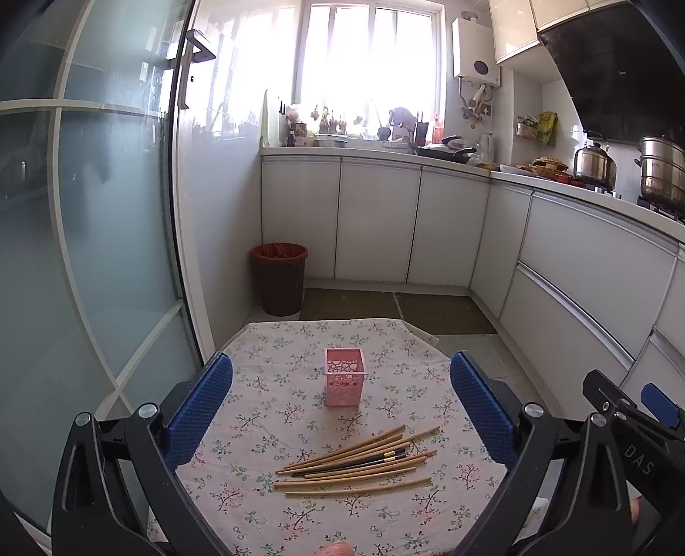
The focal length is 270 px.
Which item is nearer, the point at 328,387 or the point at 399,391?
the point at 328,387

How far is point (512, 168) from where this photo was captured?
1237 millimetres

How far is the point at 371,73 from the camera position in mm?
1548

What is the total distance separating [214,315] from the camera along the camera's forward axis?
2.861 ft

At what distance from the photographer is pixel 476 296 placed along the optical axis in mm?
1457

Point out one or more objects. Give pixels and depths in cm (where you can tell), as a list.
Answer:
- glass sliding door [82,257]
- pink perforated square holder [344,383]: 47.3 cm
- brown waste bin [278,279]: 117.7 cm
- floral cloth [264,431]: 43.0 cm

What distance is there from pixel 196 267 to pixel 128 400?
33.0cm

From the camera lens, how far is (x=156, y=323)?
401mm

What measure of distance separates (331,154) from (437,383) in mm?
1092

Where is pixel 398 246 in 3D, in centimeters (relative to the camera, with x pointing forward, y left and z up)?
(140.6, -29.7, 17.1)

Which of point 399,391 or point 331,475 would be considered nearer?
point 331,475

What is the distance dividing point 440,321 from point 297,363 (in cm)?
92.1

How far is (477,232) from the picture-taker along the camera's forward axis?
1.353m

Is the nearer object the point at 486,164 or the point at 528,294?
the point at 528,294

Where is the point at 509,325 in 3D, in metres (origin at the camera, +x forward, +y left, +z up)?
(1.055, -0.772, -0.218)

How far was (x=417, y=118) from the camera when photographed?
1491 mm

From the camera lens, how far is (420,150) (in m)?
1.414

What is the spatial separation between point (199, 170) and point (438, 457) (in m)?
0.921
